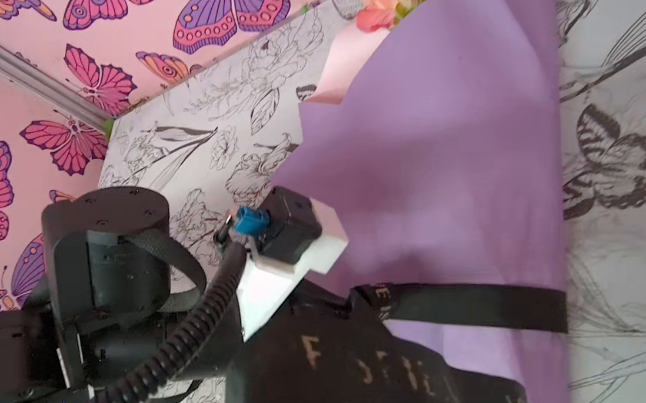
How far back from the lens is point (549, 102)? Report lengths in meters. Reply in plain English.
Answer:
Point (549, 102) appears at a camera distance of 0.317 m.
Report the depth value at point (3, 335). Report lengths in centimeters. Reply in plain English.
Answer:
Point (3, 335) has a depth from the camera of 19.9 cm.
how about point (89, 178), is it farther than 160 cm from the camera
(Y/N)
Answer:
N.
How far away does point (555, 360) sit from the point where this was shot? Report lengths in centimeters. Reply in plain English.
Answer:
The camera is separated from point (555, 360) by 27.7 cm.
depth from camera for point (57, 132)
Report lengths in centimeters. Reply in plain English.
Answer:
The estimated depth of point (57, 132) from the camera is 73.9 cm.
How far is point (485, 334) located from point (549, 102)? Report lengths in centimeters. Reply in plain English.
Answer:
Point (485, 334) and point (549, 102) are 15.8 cm apart.
